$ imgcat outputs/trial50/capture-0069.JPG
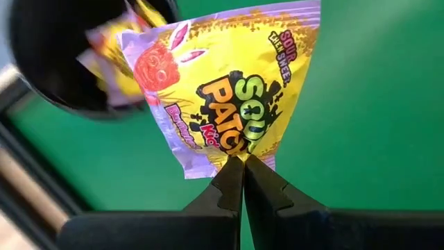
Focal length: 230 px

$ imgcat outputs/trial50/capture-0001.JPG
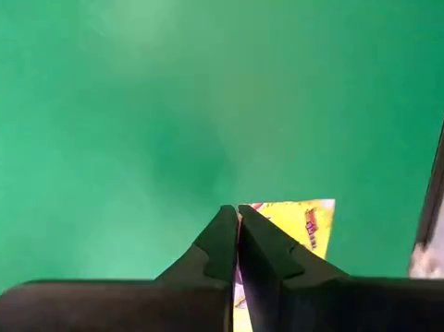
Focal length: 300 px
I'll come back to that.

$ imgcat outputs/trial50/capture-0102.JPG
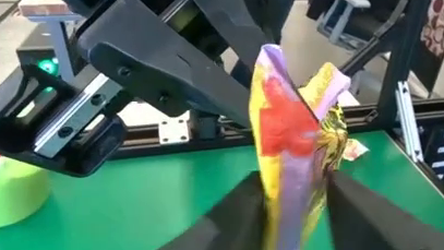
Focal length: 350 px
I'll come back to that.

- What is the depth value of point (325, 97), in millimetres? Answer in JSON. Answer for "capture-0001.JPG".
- {"estimate_mm": 212}
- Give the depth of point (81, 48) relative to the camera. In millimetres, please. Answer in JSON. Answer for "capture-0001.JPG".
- {"estimate_mm": 165}
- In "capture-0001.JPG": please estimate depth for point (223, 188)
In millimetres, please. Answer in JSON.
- {"estimate_mm": 208}
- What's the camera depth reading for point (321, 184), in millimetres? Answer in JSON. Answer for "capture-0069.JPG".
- {"estimate_mm": 326}
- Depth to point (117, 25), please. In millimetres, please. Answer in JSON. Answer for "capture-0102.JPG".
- {"estimate_mm": 131}
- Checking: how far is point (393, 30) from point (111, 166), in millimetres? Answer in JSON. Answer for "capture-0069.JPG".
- {"estimate_mm": 452}
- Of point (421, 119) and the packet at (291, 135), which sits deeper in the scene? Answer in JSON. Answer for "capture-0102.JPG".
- {"estimate": "point (421, 119)"}
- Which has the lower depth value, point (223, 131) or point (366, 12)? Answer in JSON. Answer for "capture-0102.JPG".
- {"estimate": "point (223, 131)"}
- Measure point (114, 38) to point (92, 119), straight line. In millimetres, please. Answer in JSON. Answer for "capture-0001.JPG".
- {"estimate_mm": 48}
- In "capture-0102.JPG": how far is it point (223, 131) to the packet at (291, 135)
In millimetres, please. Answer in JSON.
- {"estimate_mm": 565}
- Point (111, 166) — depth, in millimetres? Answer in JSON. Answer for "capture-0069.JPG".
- {"estimate_mm": 308}
